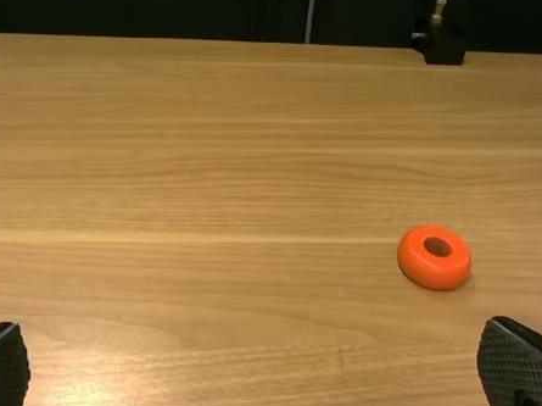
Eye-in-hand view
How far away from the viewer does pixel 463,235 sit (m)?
0.337
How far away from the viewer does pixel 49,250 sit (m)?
0.288
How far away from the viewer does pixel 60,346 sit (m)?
0.240
